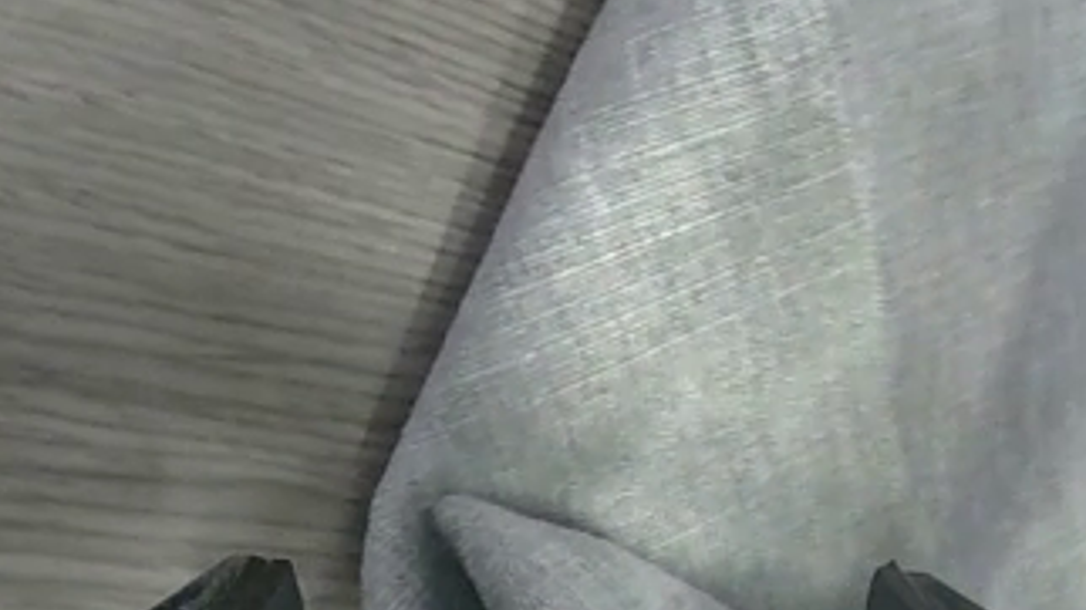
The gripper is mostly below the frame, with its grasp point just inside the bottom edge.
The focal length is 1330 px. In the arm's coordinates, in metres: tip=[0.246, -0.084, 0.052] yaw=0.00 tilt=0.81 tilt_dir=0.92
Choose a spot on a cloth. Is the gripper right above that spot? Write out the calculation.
Cloth: pixel (932, 240)
Where the gripper would land: (441, 510)
Offset right in the picture ≈ 0.095 m
Offset up in the picture ≈ 0.030 m
Picture right, in the arm's axes = (cos(yaw), sin(yaw)) = (cos(0.00), sin(0.00)) = (1.000, 0.000)
Picture up, in the arm's axes = (-sin(yaw), cos(yaw)) = (0.000, 1.000)
Move = offset right × picture right + offset up × picture up = 0.095 × (1.000, 0.000) + 0.030 × (0.000, 1.000) = (0.095, 0.030) m
New position = tip + move = (0.246, -0.084) + (0.095, 0.030) = (0.341, -0.054) m
Distance to move = √(0.095² + 0.030²) = 0.100 m
Lined up (within 0.02 m)? 0.100 ≥ 0.02, so no
